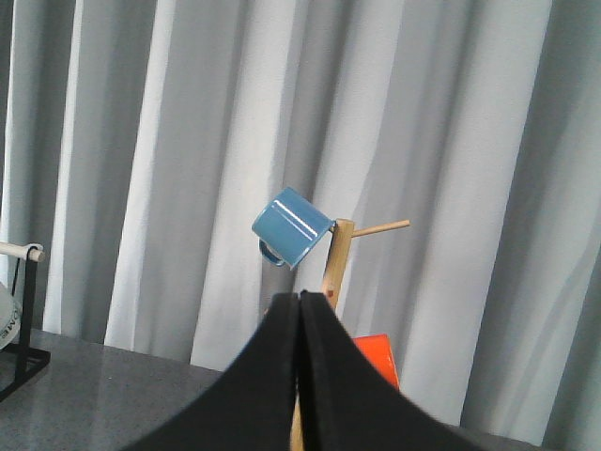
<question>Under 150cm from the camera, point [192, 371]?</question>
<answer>Yes.</answer>
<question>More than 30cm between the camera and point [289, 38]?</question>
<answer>Yes.</answer>
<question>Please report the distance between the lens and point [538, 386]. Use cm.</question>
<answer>65.3cm.</answer>
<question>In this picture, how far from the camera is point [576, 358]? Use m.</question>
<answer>0.662m.</answer>
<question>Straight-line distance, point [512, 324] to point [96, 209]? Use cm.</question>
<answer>62.5cm.</answer>
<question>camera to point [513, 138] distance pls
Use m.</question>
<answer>0.591m.</answer>
